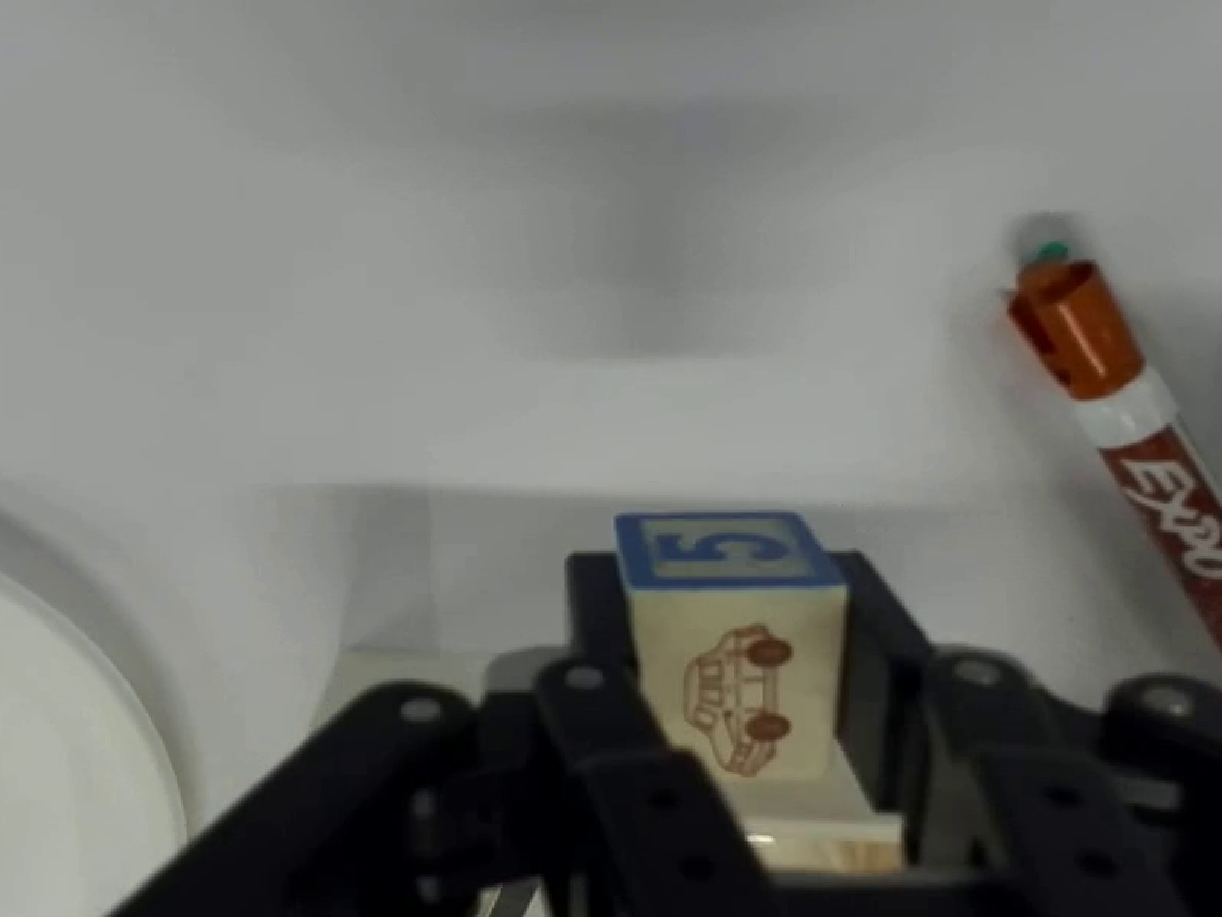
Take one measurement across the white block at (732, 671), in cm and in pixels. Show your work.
True size ≈ 4.1 cm
Opposite edges: (730, 512), (735, 783)
Apparent size = √((735 − 730)² + (783 − 512)²) = 271 px
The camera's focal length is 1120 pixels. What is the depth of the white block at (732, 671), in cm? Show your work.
Distance = focal length × true size / apparent size = 1120 × 4.1 / 271 = 16.9 cm
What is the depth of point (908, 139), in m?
0.220
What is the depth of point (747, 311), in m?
0.231
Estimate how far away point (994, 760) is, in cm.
10.3
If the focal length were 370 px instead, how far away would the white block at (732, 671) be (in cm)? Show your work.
Distance = focal length × true size / apparent size = 370 × 4.1 / 271 = 5.6 cm
